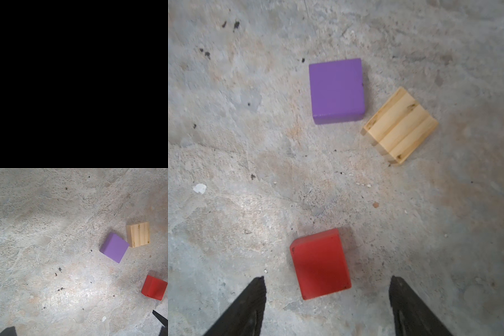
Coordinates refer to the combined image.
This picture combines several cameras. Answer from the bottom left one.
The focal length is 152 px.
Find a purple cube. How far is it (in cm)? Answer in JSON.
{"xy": [114, 248], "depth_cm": 20.9}
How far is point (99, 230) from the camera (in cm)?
21.5
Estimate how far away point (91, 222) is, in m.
0.210
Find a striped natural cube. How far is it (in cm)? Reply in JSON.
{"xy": [138, 234], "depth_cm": 21.6}
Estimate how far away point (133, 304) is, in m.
0.251
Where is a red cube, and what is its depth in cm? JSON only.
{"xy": [154, 287], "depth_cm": 23.7}
